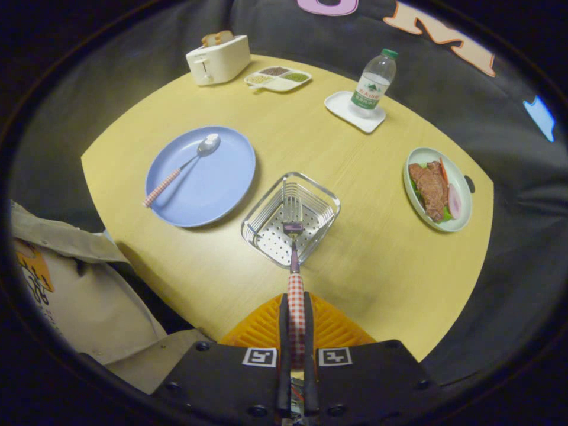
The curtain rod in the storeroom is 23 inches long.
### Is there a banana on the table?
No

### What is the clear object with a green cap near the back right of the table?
A plastic bottle

### Say the depth of the surface at (222, 255). Measure in inches.
Approximately 11.3 inches.

### whats closer to the camera the divided white dish at (288, 86) or the pale green dish at (464, 204)
The pale green dish.

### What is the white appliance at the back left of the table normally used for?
Toasting bread

### Distance from the divided white dish at (288, 86) to the blue plate at (212, 189) in inches?
Approximately 13.9 inches.

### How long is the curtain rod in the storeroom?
The curtain rod in the storeroom is 23 inches long.

### From where the camera stands, is the blue plate at (212, 189) or the small white tray at (344, 107) closer?
The blue plate.

